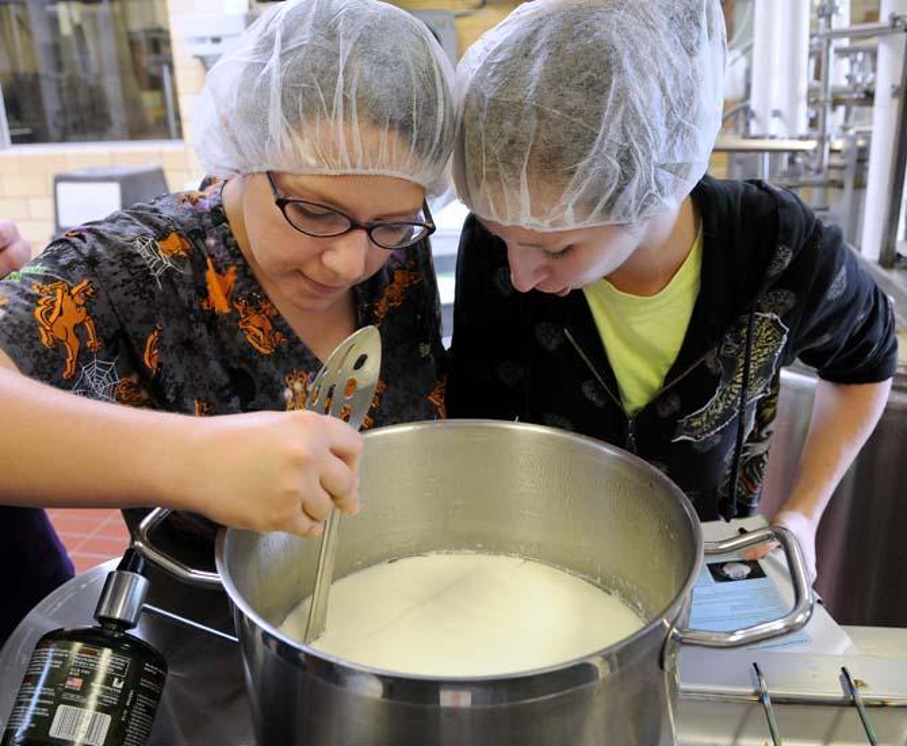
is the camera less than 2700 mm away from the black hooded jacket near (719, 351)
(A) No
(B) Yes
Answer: (B) Yes
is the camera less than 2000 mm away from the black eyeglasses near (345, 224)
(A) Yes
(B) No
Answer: (A) Yes
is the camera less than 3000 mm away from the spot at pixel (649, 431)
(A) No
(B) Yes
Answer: (B) Yes
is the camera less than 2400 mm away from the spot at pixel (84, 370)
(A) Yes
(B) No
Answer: (A) Yes
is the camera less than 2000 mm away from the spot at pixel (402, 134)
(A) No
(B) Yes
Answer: (B) Yes
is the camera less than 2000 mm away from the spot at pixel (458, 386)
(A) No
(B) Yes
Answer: (B) Yes
